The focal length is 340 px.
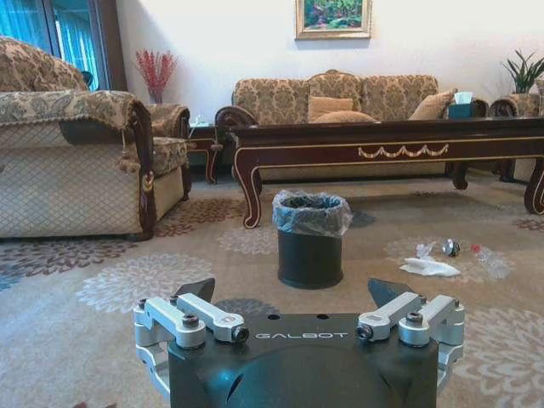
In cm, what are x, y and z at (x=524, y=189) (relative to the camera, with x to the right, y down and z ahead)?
(177.9, -13.2, 236.1)

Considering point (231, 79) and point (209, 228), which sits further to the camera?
point (231, 79)

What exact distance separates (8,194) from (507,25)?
15.052 feet

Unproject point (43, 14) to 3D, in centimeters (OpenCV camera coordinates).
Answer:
(-207.2, -174.7, 299.5)

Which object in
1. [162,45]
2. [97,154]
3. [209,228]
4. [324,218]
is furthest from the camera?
[162,45]

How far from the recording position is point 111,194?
1.49 meters

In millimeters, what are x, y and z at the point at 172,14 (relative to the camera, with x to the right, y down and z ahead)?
(-1041, -1986, 3405)

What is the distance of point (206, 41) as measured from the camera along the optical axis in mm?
3473

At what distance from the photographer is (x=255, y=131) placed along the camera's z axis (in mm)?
1585

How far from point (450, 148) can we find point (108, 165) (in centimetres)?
162.8

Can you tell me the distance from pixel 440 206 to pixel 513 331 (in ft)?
4.22

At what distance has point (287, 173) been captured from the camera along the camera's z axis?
287.8 cm

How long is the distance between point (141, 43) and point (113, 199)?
2.66m

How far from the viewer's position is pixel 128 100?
1312 mm

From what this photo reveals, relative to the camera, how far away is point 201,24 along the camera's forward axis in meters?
3.44

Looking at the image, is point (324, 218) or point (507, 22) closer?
point (324, 218)

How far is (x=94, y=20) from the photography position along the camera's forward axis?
303.4 centimetres

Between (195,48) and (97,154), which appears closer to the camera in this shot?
(97,154)

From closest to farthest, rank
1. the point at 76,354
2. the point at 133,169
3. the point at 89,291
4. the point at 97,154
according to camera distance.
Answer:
the point at 76,354 → the point at 89,291 → the point at 133,169 → the point at 97,154

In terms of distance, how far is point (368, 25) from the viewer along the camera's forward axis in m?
3.48

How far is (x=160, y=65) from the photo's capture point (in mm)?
3450

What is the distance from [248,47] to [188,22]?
2.166 ft

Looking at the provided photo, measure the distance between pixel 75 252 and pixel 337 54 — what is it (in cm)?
317.9
